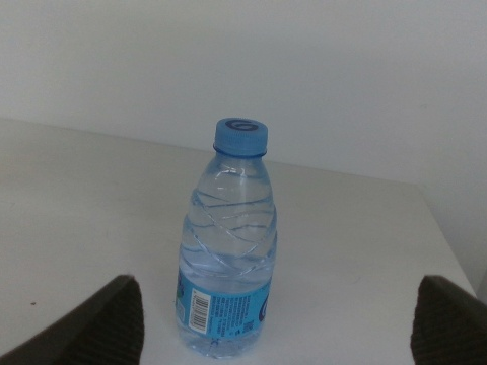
From this vantage point, how far off is the bottle at pixel (227,252)? Roughly is fine. Say it as you would aloud.
Twenty-eight centimetres.
How close are the fingertips to the blue cap at pixel (240,133), distance-wise? Roughly is fine. Say it as you would aloud.
Sixteen centimetres.
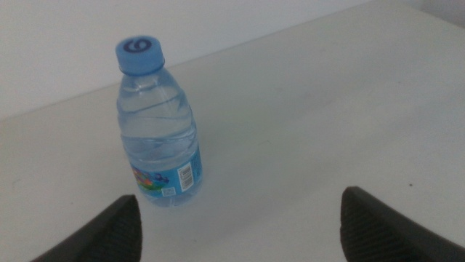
From this vantage point, how far off is the blue cap at pixel (139,54)? Roughly is fine. Say it as you would aloud.
Twenty-two centimetres.
How close are the fingertips to the bottle at pixel (173,160), distance-wise? Roughly is fine. Say it as you would aloud.
Sixteen centimetres.
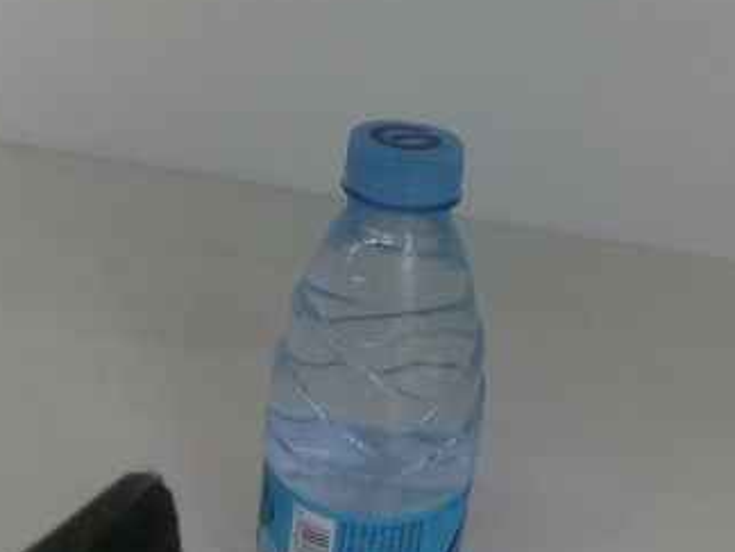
From this vantage point, how far off is the blue cap at pixel (404,155)? Roughly is fine. Say it as you would aloud.
Twenty-seven centimetres.
How close are the fingertips to the bottle at pixel (375,412), distance-wise? Roughly is fine. Say it as you would aloud.
Sixteen centimetres.
